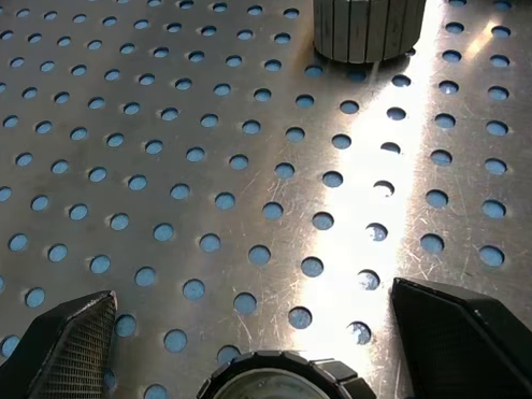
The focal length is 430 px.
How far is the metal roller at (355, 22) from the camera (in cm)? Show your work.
Real size ≈ 3.3 cm
Opposite edges: (315, 22), (421, 22)
Size in the image = 421 − 315 = 106 px
Distance = focal length × real size / size in the image = 430 × 3.3 / 106 = 13.4 cm
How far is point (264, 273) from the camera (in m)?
0.113
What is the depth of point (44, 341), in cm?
7.4
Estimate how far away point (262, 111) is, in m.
0.142
